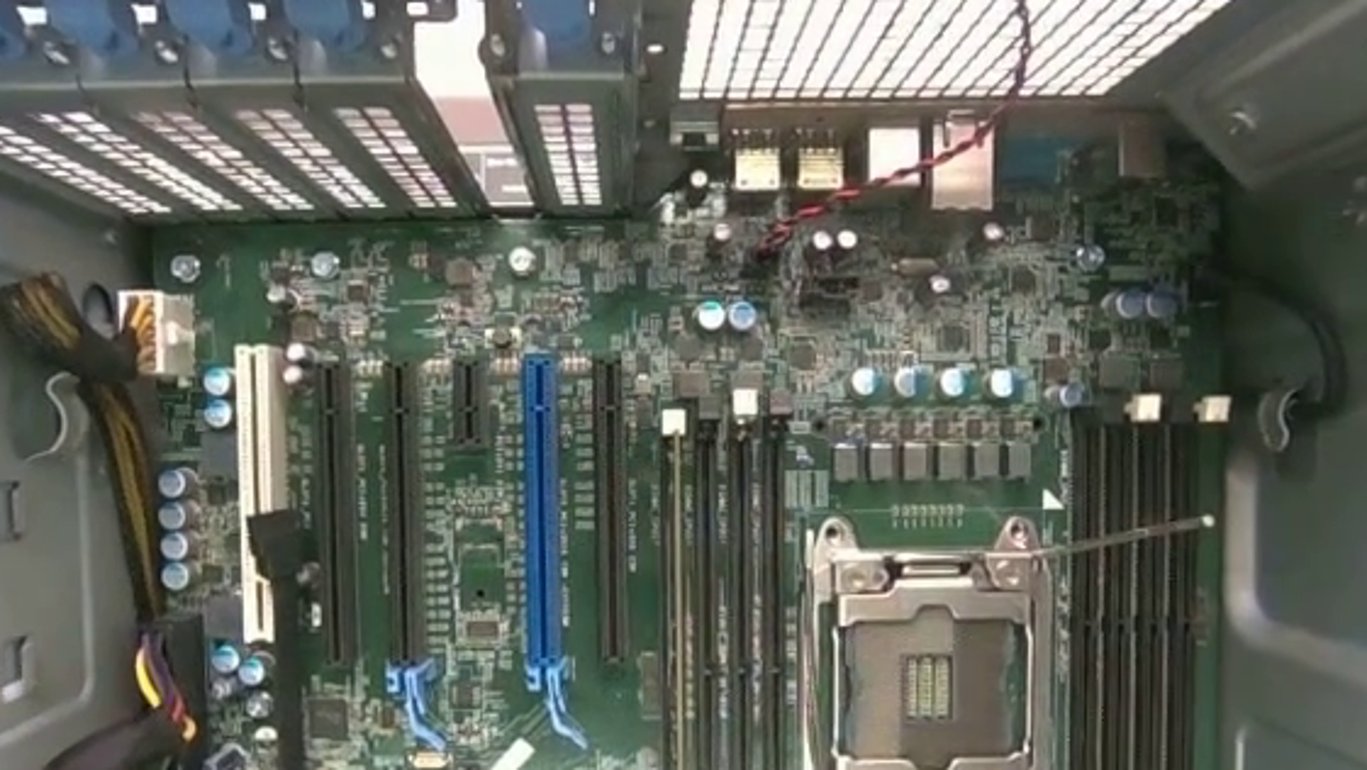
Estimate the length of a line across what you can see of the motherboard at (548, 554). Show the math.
True span ≈ 31.9 cm
Endpoints: (168, 560), (1213, 546)
Span in pixels = √((1213 − 168)² + (560 − 546)²) = 1045 px
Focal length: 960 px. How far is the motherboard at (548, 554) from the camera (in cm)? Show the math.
Depth = focal length × true span / span in pixels = 960 × 31.9 / 1045 = 29.3 cm
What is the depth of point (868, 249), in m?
0.290
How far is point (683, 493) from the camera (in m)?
0.290
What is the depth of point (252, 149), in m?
0.219
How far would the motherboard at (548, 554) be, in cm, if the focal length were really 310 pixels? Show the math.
Depth = focal length × true span / span in pixels = 310 × 31.9 / 1045 = 9.5 cm
